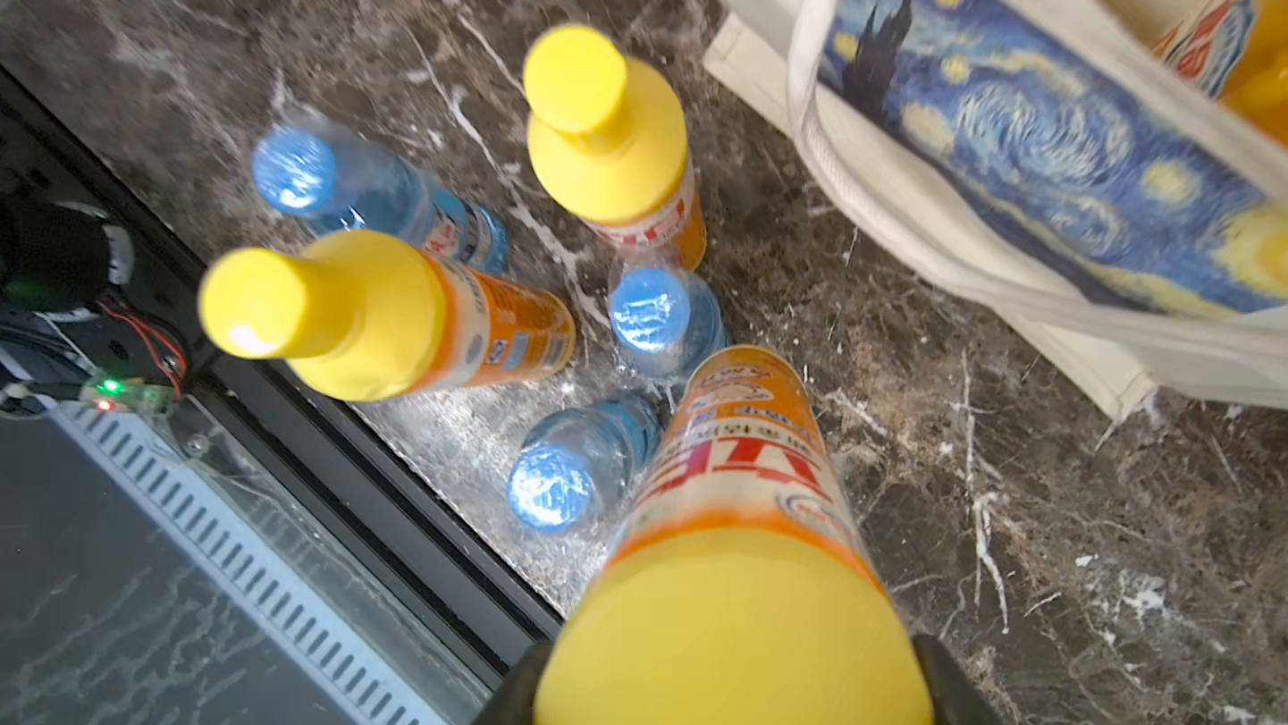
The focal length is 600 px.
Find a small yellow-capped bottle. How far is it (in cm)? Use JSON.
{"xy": [608, 138], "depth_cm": 17.3}
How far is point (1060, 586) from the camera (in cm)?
39.5
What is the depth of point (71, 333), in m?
0.38
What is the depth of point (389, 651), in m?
0.38
